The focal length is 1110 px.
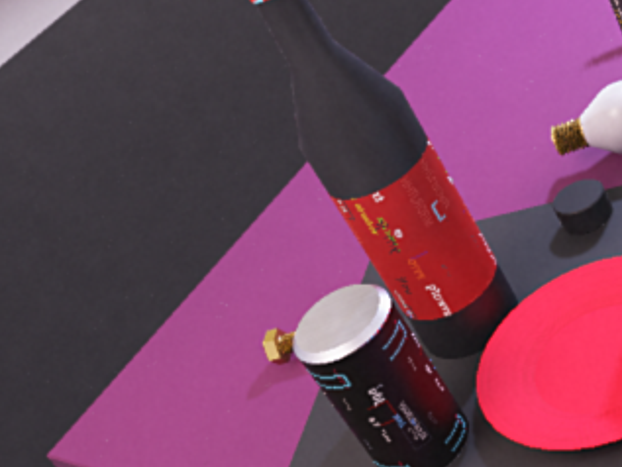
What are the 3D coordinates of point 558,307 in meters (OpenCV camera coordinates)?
(0.169, 0.050, 0.749)

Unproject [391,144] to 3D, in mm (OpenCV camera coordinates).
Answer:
(50, -56, 693)

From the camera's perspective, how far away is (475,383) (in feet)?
2.46

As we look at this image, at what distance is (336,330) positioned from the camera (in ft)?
2.16

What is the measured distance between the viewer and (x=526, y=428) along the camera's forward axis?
0.67 m

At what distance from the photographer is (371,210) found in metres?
0.71

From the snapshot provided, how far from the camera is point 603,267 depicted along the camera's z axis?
75.0cm

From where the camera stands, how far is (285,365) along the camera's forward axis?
2.908 feet

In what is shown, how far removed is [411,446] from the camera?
0.68 meters

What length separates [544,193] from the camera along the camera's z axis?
0.89 metres

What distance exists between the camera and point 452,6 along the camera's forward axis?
128.4 centimetres

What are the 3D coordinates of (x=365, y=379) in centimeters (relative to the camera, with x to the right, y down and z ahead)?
(3.2, 8.6, 65.2)
